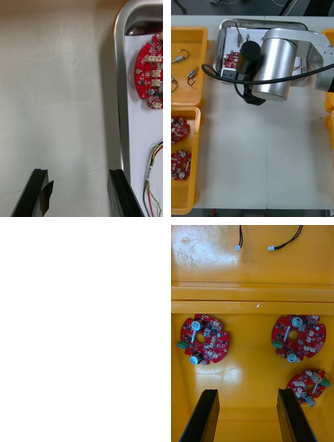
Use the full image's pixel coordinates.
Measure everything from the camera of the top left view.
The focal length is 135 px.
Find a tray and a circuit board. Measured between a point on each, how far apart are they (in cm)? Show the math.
Tray: at (118, 101), depth ≈ 16.6 cm
Circuit board: at (149, 71), depth ≈ 15.8 cm
Offset in the image plane ≈ 4.9 cm
Depth offset = 16.6 - 15.8 = 0.8 cm
Total distance = √(offset in the image plane² + depth offset²) = √(4.9² + 0.8²) = 5.0 cm
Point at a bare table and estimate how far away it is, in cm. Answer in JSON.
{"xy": [57, 88], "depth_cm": 15.5}
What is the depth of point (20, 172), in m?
0.158
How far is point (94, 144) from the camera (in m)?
0.175
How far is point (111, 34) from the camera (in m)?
0.159
